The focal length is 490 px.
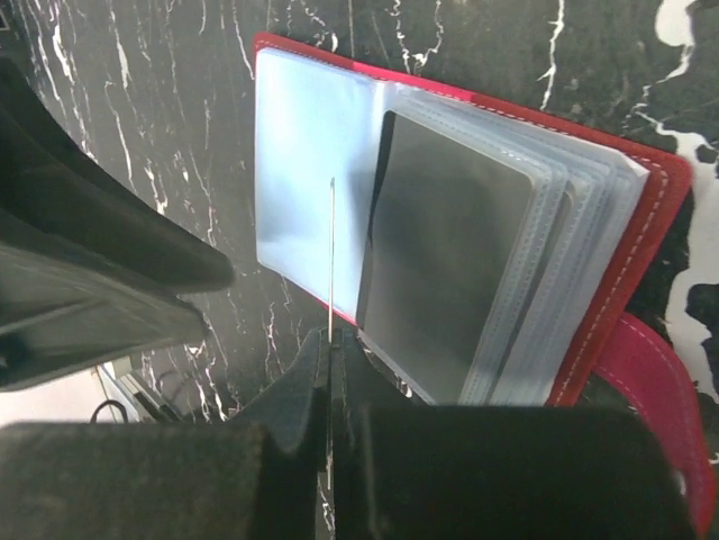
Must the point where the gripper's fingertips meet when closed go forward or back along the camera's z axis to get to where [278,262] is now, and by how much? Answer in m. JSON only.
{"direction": "forward", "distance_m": 0.072}

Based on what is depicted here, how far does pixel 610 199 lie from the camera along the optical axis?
111 mm

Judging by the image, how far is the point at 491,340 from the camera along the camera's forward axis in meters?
0.140

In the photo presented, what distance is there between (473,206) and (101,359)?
0.458 ft

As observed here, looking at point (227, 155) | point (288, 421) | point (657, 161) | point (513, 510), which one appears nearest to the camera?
point (513, 510)

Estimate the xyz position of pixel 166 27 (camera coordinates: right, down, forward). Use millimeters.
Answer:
(-99, -125, 246)

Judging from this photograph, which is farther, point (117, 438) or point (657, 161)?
point (657, 161)

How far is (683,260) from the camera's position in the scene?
11.6cm

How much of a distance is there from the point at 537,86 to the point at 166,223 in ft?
0.460

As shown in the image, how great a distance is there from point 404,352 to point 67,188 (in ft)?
0.455

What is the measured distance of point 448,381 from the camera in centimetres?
15.9

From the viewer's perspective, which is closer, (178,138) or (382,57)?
(382,57)

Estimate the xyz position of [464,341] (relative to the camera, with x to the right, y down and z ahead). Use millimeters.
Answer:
(31, 21, 148)

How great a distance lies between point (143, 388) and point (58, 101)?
339 mm

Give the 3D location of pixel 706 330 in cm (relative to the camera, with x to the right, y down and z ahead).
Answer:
(8.2, 1.4, 11.8)

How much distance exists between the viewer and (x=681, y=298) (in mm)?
119

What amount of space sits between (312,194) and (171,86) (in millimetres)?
137

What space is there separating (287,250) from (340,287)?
3.4 cm

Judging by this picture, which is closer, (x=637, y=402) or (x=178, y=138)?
(x=637, y=402)

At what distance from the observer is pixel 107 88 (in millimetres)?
332

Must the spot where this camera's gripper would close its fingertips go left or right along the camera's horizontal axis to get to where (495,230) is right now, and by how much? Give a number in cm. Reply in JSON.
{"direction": "right", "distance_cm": 4.9}

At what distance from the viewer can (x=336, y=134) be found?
0.546 feet

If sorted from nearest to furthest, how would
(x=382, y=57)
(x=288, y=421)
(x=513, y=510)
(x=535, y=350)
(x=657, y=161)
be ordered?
(x=513, y=510) < (x=288, y=421) < (x=657, y=161) < (x=535, y=350) < (x=382, y=57)

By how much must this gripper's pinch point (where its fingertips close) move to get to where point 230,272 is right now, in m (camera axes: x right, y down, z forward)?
(-0.039, -0.018, 0.050)

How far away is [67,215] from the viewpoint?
0.597 ft

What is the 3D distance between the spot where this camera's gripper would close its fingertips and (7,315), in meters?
0.108

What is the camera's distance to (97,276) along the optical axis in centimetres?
15.5
